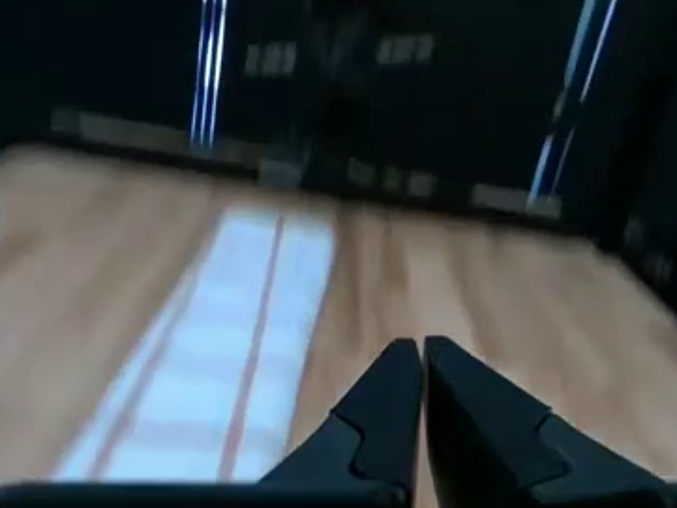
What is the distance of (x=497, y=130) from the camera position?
2.787 ft

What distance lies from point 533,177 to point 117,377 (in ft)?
2.21

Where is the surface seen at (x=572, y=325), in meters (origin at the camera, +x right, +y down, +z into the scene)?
(0.215, 0.065, 0.542)

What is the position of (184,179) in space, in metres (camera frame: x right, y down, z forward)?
(-0.185, -0.091, 0.748)

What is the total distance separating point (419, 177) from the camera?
34.52 inches

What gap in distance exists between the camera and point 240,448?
12.84 inches

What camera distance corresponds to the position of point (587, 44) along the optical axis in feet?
2.62

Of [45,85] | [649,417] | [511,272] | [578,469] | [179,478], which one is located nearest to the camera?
[578,469]

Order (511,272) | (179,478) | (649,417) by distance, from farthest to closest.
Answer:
(511,272) > (649,417) > (179,478)

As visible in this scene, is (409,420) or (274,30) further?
(274,30)

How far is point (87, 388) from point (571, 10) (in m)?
0.74

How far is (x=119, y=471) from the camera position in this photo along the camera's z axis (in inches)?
11.75

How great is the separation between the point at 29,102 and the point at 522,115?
0.70 metres

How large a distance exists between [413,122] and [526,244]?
0.25 meters

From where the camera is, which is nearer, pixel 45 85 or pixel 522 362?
pixel 522 362

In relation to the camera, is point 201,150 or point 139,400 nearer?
point 139,400

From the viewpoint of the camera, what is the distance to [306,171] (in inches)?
32.53

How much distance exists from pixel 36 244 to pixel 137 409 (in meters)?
0.24

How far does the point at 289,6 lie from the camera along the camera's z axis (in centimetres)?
80.3

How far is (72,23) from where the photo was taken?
844mm

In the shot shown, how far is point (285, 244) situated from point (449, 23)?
0.41 m

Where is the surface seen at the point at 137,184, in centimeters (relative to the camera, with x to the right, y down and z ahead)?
(-22.4, -7.8, 69.7)

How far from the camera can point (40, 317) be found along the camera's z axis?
415 mm
